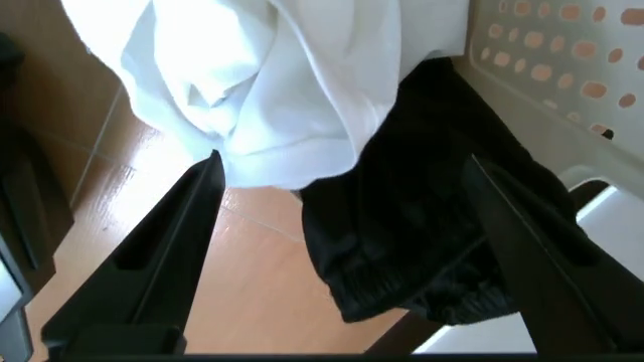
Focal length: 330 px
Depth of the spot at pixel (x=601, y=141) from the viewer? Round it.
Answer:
Roughly 31 centimeters.
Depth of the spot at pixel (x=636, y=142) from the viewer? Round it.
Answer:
Roughly 29 centimeters.
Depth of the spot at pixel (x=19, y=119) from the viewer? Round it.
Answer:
Roughly 48 centimeters.
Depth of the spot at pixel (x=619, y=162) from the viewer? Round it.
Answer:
Roughly 30 centimeters.
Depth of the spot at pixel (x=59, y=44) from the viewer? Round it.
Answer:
Roughly 45 centimeters.
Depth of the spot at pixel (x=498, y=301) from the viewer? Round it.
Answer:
Roughly 27 centimeters.
